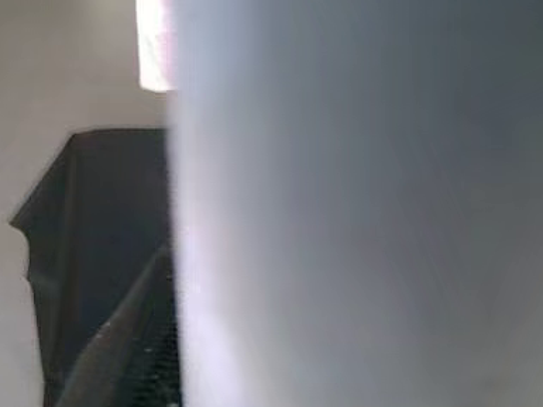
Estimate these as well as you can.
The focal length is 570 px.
**Question:** Distance of the spot at pixel 525,197 from camera < 10 cm?
**Answer:** yes

**Question:** Measure how far the spot at pixel 423,126 and the spot at pixel 539,133 are from each other. Tell me briefly.
**Answer:** Around 0.9 cm, point to point.

**Question:** Depth estimate for the spot at pixel 392,313, please. Tell me briefly.
**Answer:** Approximately 5.3 cm.

**Question:** Find the distance between the spot at pixel 423,126 and the camera. Tell me briefly.
**Answer:** I'd say 4.6 cm.

